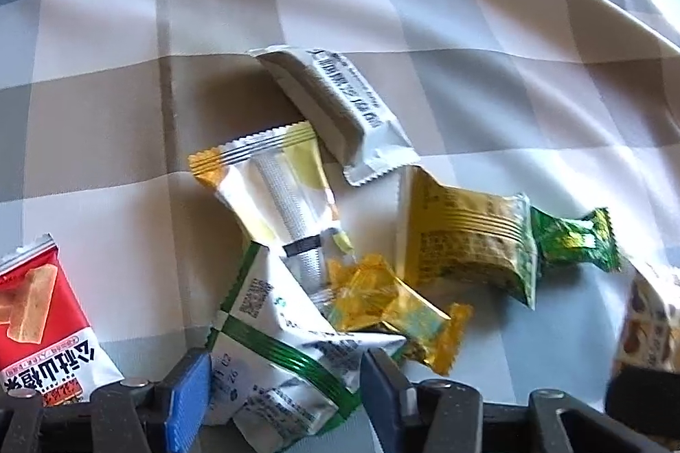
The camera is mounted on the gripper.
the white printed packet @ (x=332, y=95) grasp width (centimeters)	3.1
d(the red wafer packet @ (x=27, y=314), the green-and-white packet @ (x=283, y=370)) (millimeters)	96
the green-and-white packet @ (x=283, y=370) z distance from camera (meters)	0.143
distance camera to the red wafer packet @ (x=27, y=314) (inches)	6.5
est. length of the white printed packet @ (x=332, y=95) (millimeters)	68
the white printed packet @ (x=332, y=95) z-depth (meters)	0.203
